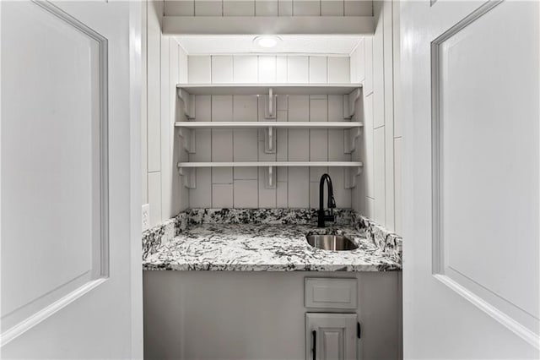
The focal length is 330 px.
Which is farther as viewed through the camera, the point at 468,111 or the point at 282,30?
the point at 282,30

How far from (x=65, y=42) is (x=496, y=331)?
757 millimetres

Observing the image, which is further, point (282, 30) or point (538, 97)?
point (282, 30)

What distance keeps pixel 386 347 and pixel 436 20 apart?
1.17 m

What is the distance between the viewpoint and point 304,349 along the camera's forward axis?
132cm

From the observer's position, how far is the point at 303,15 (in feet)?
5.64

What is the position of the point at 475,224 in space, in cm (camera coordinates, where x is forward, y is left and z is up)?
(52, -32, -7)

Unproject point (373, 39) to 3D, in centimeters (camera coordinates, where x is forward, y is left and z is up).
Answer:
(168, -52, 71)

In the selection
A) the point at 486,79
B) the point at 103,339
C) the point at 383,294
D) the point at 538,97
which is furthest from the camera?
the point at 383,294

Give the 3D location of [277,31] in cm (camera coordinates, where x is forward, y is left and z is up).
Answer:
(171, -4, 76)

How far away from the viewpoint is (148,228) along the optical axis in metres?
1.42

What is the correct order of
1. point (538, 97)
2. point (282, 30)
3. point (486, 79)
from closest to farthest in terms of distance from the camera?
point (538, 97), point (486, 79), point (282, 30)

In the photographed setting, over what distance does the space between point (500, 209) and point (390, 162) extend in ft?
3.35

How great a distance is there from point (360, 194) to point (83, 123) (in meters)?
1.61

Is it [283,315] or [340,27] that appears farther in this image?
[340,27]

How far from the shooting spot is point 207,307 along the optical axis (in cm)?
133

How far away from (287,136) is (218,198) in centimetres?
58

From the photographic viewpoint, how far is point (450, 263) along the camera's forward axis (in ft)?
1.97

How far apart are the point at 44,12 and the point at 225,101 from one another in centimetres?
162

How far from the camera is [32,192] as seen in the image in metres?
0.44

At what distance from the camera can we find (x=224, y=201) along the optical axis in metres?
2.09

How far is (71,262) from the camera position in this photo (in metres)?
0.52

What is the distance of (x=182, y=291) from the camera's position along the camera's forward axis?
4.35 ft
